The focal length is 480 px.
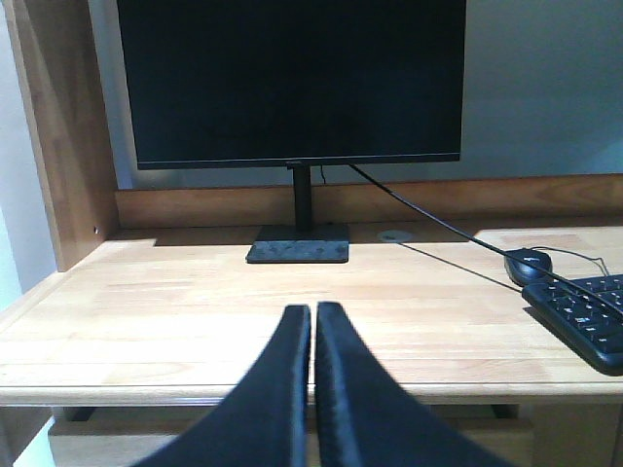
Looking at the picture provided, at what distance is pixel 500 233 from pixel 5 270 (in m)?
0.847

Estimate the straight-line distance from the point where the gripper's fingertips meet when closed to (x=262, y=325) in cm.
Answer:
50.5

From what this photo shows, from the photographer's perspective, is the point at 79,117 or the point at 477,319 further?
the point at 79,117

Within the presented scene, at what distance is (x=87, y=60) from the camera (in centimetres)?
86.0

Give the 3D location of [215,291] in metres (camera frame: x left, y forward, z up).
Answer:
(0.141, 0.707, -0.109)

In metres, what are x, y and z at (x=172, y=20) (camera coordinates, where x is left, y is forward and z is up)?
(0.213, 0.742, 0.301)

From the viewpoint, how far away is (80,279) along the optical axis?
2.500 ft

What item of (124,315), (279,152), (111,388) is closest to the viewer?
(111,388)

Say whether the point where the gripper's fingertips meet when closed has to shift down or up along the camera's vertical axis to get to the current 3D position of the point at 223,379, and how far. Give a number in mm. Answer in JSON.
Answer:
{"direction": "down", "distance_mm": 141}

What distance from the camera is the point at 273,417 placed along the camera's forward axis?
70mm

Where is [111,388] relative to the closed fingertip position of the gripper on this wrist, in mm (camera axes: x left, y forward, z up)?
(208, 383, -148)

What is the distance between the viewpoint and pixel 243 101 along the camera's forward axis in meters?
0.776

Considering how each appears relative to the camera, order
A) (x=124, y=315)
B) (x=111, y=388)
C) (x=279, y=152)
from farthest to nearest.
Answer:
(x=279, y=152) > (x=124, y=315) > (x=111, y=388)

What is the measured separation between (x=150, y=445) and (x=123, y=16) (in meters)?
0.605

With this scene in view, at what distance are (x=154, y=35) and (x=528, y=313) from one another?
2.195 ft

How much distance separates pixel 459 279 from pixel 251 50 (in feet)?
1.549

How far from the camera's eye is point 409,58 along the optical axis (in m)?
0.744

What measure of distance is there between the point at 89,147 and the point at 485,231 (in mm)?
736

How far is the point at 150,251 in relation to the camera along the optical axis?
0.872m

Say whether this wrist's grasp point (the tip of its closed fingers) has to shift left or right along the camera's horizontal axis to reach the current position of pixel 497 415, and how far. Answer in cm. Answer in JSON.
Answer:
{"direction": "right", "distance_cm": 19.9}

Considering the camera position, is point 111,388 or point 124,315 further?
point 124,315

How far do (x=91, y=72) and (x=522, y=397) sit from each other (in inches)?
33.36

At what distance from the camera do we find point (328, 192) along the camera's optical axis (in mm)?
959

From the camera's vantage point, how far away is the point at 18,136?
2.509ft

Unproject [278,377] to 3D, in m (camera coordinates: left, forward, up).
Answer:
(0.006, 0.082, -0.027)

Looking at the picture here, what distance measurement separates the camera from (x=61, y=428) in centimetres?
53.6
